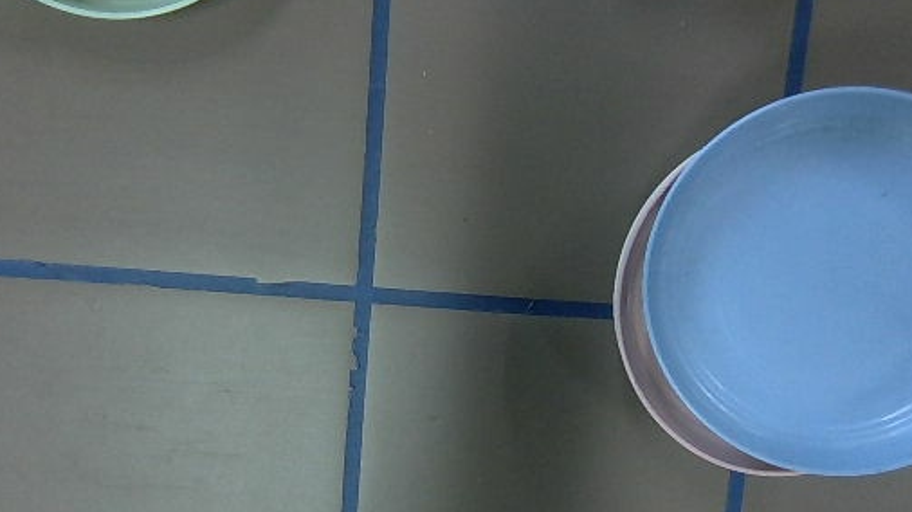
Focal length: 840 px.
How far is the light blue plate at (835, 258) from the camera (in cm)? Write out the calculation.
Real size ≈ 20.4 cm
Edges: (834, 89), (834, 475)
Apparent size = 475 - 89 = 386 px
Depth = focal length · real size / apparent size = 840 · 20.4 / 386 = 44.4 cm
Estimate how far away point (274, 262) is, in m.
0.498
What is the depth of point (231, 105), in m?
0.485
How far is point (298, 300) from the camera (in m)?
0.501
